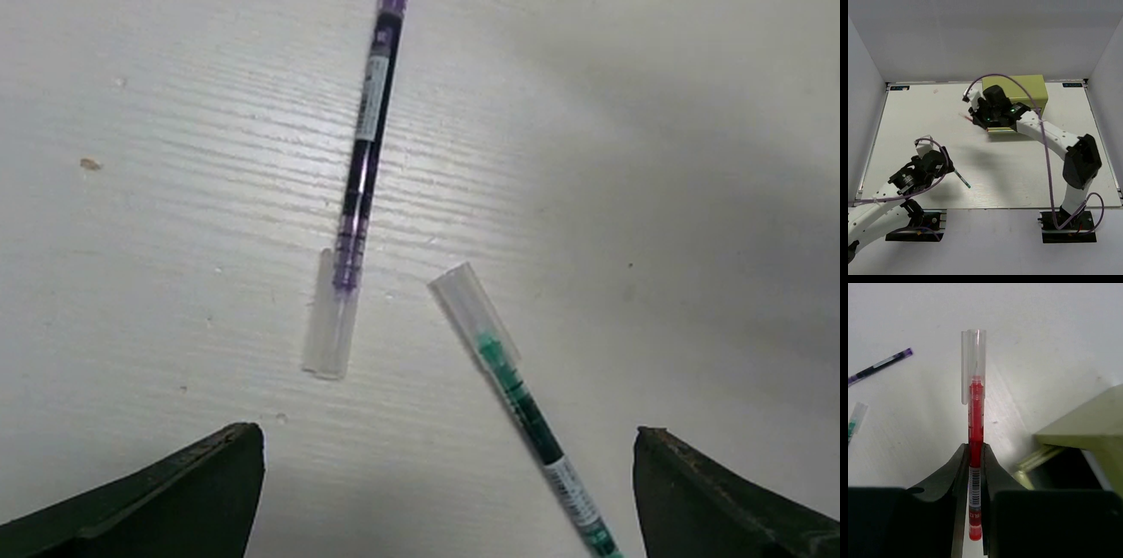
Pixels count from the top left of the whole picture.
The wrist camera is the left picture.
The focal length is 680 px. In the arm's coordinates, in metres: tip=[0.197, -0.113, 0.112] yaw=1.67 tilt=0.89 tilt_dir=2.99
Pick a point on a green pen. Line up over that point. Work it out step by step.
Green pen: pixel (534, 421)
Where the gripper would land: (374, 403)
Offset right in the image ≈ 0.059 m
Offset up in the image ≈ -0.007 m
Image right, in the arm's axes = (cos(yaw), sin(yaw)) = (cos(1.67), sin(1.67)) = (-0.099, 0.995)
Image up, in the arm's axes = (-sin(yaw), cos(yaw)) = (-0.995, -0.099)
Move = offset right * image right + offset up * image up = 0.059 * (-0.099, 0.995) + (-0.007) * (-0.995, -0.099) = (0.001, 0.059) m
Target = tip + move = (0.197, -0.113) + (0.001, 0.059) = (0.198, -0.054) m
Distance to move = sqrt(0.001^2 + 0.059^2) = 0.059 m
Lined up before the move (within 0.02 m)? 0.059 >= 0.02, so no
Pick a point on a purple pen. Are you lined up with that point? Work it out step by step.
Purple pen: pixel (363, 170)
Where the gripper would land: (374, 403)
Offset right in the image ≈ -0.006 m
Offset up in the image ≈ 0.083 m
Image right, in the arm's axes = (cos(yaw), sin(yaw)) = (cos(1.67), sin(1.67)) = (-0.099, 0.995)
Image up, in the arm's axes = (-sin(yaw), cos(yaw)) = (-0.995, -0.099)
Move = offset right * image right + offset up * image up = -0.006 * (-0.099, 0.995) + 0.083 * (-0.995, -0.099) = (-0.082, -0.014) m
Target = tip + move = (0.197, -0.113) + (-0.082, -0.014) = (0.115, -0.127) m
Distance to move = sqrt((-0.082)^2 + (-0.014)^2) = 0.083 m
Lined up (within 0.02 m)? 0.083 >= 0.02, so no
